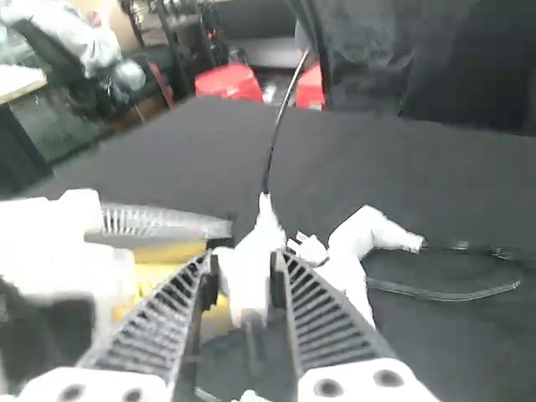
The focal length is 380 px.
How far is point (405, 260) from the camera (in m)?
0.30
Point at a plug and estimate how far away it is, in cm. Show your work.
Location: (367, 230)
Endpoints: (339, 225), (420, 248)
Size in pixels = sqrt((420 - 339)**2 + (248 - 225)**2) = 84 px
Real size ~ 6.8 cm
Depth = focal length * real size / size in pixels = 380 * 6.8 / 84 = 30.8 cm
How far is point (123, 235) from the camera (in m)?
0.17
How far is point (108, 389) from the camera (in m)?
0.07
